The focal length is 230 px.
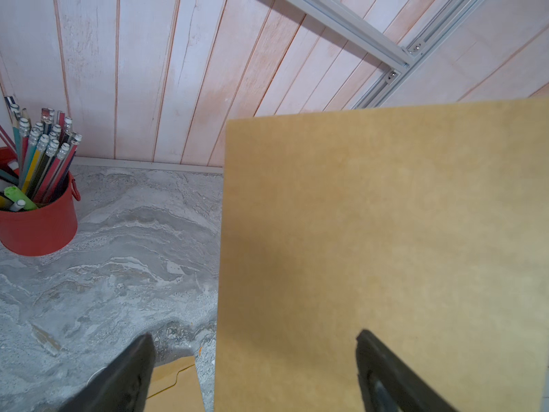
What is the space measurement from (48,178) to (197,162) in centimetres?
34.3

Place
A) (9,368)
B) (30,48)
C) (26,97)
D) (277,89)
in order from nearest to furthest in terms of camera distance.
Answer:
(9,368)
(30,48)
(26,97)
(277,89)

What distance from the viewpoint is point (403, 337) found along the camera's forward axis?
0.450ft

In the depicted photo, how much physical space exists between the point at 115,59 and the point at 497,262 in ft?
1.597

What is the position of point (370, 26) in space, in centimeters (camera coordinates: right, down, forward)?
(16.8, -29.9, 43.5)

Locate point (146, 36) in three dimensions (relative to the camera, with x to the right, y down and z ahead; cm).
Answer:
(-19.5, -24.1, 33.9)

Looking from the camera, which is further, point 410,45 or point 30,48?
point 410,45

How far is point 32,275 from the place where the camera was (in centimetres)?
29.3

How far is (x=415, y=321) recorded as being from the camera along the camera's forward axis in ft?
0.447

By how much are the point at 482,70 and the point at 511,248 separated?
0.517 m

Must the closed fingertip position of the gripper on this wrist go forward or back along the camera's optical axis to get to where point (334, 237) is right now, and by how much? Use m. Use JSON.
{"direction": "forward", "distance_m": 0.050}

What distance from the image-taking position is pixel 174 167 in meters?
0.523

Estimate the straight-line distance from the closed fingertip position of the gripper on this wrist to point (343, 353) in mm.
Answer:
76

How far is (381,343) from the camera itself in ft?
0.282

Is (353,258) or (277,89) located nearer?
(353,258)

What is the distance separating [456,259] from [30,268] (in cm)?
47.6

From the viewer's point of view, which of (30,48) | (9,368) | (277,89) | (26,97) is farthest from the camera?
(277,89)

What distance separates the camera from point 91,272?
333mm

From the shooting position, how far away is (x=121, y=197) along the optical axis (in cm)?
41.6

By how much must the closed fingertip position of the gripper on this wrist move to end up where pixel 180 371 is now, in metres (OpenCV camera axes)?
(-0.133, 0.180, 0.236)

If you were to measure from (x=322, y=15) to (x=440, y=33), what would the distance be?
11.54 inches

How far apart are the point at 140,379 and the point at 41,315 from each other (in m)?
0.342

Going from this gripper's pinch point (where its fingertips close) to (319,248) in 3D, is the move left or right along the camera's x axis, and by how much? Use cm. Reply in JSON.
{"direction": "right", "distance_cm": 3.6}

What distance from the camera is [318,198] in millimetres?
146

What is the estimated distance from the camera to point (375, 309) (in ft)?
0.459

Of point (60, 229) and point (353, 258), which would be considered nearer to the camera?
point (353, 258)

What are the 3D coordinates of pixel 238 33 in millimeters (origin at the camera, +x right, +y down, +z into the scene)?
(-63, -273, 391)
